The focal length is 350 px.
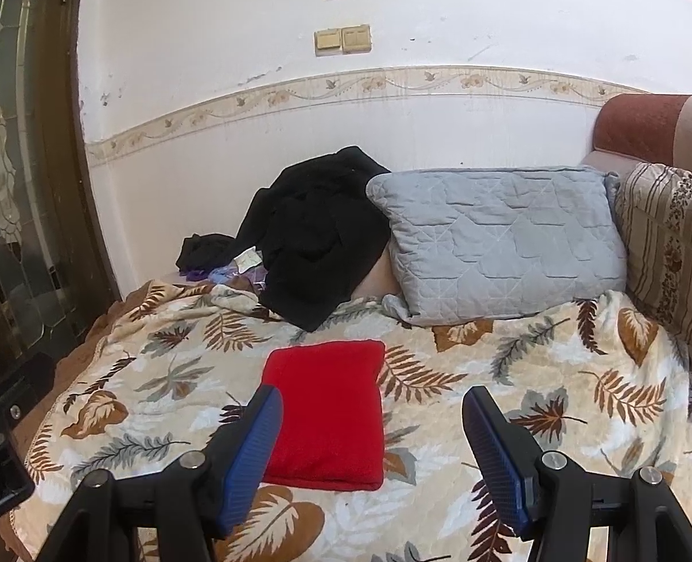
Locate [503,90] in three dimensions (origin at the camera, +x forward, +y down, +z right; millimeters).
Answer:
(898, -597, 473)

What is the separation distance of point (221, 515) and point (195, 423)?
0.501 metres

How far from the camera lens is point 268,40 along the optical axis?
926 mm

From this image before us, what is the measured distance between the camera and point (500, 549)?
26.5cm

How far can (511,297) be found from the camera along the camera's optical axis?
65.1 cm

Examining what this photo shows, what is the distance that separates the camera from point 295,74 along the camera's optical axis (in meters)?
0.968

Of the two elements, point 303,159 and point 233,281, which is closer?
point 233,281

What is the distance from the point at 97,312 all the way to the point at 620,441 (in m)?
1.615

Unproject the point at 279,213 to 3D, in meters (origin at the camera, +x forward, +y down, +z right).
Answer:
(0.924, -0.180, -0.179)

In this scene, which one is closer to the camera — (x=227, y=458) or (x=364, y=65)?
(x=227, y=458)

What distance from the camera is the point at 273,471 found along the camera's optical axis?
1.241 ft

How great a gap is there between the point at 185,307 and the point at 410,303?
571mm

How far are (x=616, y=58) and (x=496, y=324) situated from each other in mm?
1070

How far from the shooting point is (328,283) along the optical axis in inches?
31.46

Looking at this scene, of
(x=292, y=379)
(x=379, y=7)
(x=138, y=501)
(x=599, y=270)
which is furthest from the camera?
(x=379, y=7)

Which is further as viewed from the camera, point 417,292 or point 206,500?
point 417,292

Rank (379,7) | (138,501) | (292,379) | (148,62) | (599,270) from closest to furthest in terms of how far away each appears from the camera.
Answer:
1. (138,501)
2. (292,379)
3. (599,270)
4. (379,7)
5. (148,62)

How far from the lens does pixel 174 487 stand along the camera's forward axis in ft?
0.226

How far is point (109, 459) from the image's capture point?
0.406 m

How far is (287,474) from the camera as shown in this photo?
1.237 ft

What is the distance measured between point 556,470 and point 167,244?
1.432 meters

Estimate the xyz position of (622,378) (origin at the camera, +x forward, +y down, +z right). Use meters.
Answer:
(0.456, 0.165, 0.475)

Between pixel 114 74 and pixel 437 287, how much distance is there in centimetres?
142.0
